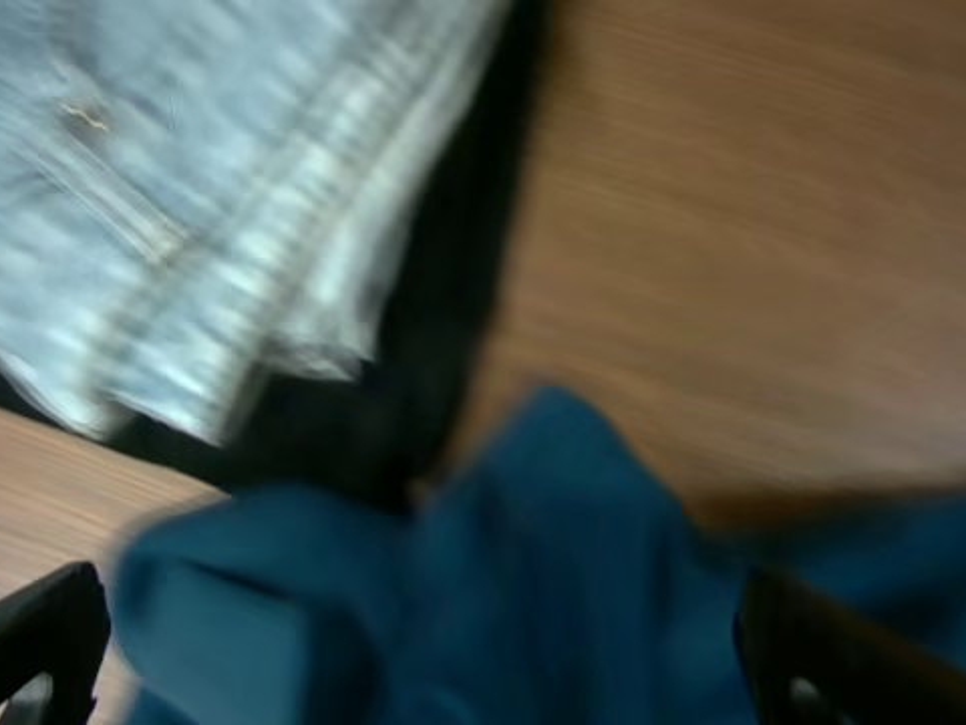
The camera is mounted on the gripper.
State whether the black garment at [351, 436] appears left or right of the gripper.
Should be left.

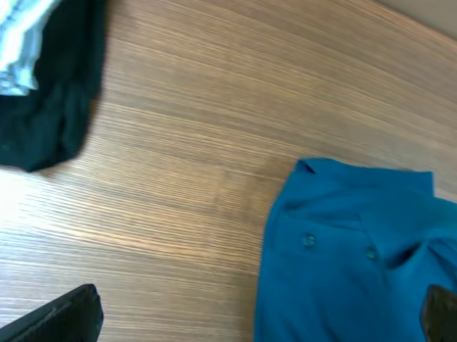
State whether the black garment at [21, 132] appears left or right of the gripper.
Should be left.

